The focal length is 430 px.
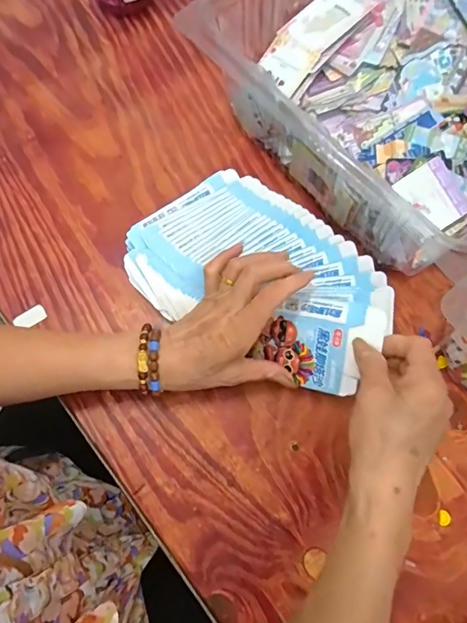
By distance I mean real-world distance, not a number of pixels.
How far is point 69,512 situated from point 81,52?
520 millimetres

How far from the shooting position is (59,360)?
1.154 feet

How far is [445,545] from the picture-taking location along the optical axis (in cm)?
38.2

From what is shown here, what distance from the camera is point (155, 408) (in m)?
0.411

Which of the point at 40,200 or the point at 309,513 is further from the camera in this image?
the point at 40,200

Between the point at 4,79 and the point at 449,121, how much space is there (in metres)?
0.510

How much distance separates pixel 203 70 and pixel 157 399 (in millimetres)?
412

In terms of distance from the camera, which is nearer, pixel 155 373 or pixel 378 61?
pixel 155 373

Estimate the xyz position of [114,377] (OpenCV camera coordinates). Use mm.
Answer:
(-100, 56, 362)

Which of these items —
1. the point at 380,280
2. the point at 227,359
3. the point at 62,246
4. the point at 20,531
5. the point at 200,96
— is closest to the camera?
the point at 20,531

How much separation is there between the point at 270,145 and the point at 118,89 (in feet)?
0.678

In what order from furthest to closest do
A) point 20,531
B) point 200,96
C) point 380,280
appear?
point 200,96 > point 380,280 > point 20,531

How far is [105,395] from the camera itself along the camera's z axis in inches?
16.34

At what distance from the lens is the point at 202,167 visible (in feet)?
1.622

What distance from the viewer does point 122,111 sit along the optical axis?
51.5cm

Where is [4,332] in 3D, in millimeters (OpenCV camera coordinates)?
(-184, 17, 347)

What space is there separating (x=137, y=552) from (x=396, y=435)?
0.925 feet

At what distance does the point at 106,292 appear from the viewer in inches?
17.66

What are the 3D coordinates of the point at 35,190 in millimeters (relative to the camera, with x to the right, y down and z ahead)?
(-221, -135, 482)

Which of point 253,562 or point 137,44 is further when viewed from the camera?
point 137,44

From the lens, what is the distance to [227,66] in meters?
0.411

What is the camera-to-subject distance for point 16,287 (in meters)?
0.449

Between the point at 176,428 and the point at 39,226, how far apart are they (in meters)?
0.265
